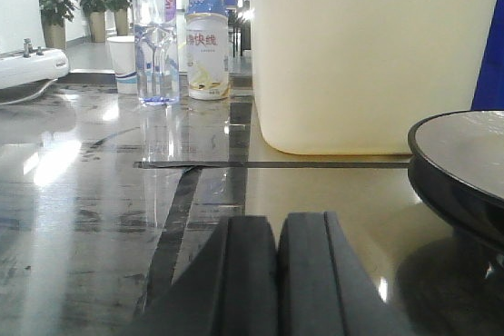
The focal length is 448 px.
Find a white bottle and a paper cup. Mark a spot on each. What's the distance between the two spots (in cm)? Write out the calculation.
White bottle: pixel (208, 36), depth ~ 64.5 cm
Paper cup: pixel (122, 64), depth ~ 68.4 cm
Offset in the image plane ~ 14.1 cm
Depth offset = 68.4 - 64.5 = 3.9 cm
Total distance = sqrt(offset in the image plane**2 + depth offset**2) = sqrt(14.1**2 + 3.9**2) = 14.6 cm
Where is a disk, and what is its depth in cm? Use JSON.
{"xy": [503, 154], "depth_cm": 31.6}
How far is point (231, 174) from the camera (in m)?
0.414
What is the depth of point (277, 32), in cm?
42.1
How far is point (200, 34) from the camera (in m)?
0.645
